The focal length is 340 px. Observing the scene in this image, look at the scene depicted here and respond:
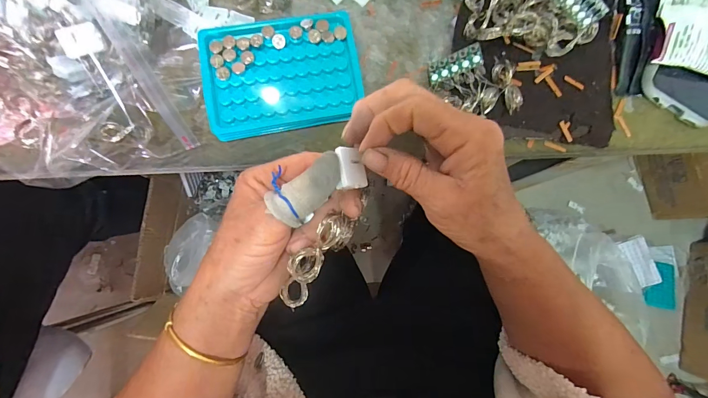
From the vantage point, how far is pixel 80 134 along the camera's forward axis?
9.69 inches

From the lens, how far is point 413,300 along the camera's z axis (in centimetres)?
51.3

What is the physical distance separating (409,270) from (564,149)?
0.890 feet

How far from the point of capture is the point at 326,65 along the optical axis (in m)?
0.306

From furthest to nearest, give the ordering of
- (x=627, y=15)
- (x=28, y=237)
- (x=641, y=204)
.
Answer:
(x=641, y=204) > (x=28, y=237) > (x=627, y=15)

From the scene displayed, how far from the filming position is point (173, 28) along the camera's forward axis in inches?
12.31

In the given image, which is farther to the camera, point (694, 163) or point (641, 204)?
point (641, 204)

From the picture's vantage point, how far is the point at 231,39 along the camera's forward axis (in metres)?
0.297

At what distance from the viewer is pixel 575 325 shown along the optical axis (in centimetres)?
24.6

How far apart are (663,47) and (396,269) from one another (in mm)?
394

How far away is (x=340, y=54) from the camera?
307 millimetres

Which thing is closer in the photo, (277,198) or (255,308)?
(277,198)

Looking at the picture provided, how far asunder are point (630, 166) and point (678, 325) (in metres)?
0.497

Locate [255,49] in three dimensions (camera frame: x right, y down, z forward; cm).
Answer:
(-8.6, -13.1, 29.9)

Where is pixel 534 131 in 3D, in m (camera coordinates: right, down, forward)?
(0.172, -0.064, 0.326)

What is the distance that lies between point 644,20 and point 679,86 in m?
0.077

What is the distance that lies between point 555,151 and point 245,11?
1.089 feet

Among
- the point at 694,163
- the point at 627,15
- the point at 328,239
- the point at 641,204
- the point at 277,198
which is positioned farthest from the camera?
the point at 641,204

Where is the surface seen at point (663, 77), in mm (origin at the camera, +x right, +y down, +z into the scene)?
(315, -123, 348)

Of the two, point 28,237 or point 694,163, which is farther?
point 694,163

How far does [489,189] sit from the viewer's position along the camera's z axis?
198mm

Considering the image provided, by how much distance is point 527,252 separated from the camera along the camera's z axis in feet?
0.722

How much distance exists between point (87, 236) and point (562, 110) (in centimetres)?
71.6
